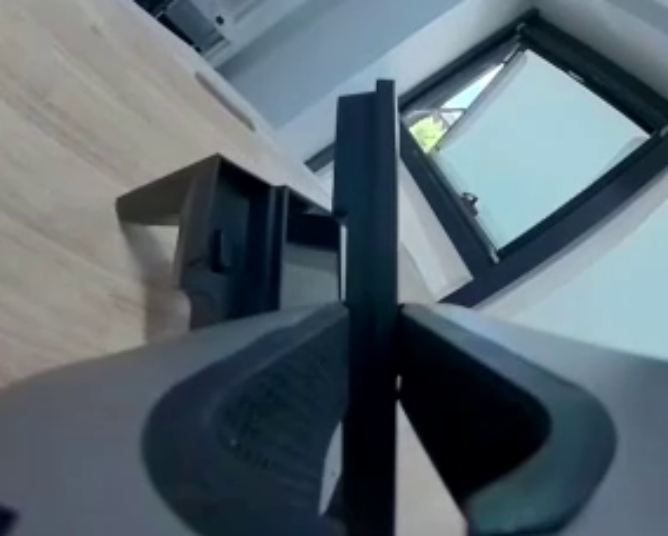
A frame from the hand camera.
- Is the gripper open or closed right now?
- It is closed around a dark, upright piece.
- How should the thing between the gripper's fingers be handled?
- Grip it firmly and keep it steady
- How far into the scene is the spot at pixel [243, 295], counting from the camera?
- 182 millimetres.
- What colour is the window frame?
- Dark grey or black
